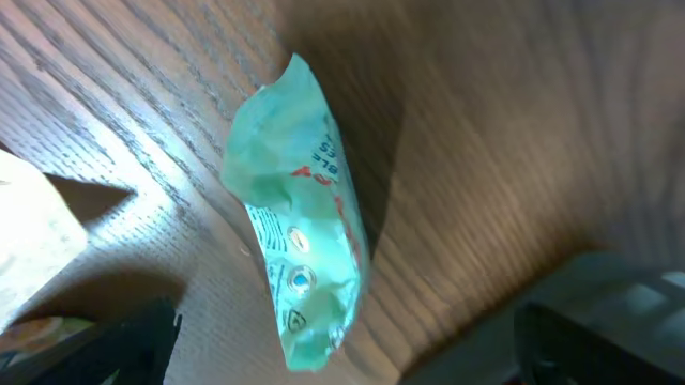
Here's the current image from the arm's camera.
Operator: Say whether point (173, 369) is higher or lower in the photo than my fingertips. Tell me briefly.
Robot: In the photo, point (173, 369) appears lower than the fingertips.
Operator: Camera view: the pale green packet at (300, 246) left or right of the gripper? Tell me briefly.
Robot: My answer: left.
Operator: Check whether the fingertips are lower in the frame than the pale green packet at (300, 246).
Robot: Yes.
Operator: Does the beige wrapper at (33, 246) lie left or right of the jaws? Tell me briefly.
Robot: Hmm, left.
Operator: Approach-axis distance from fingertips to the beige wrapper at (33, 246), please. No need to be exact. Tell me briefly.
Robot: 0.05 m forward.
